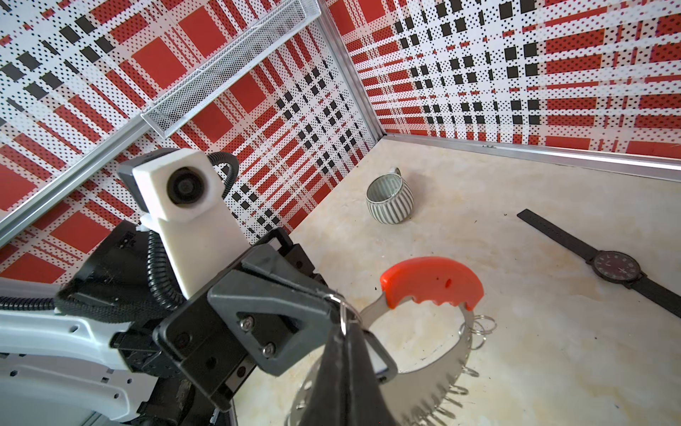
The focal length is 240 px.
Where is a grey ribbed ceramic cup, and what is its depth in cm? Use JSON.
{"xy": [390, 201], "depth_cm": 48.6}
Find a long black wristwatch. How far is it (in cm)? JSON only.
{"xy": [615, 267], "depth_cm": 29.6}
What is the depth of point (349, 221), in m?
0.62
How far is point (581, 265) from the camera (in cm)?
32.1
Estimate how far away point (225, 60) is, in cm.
54.9
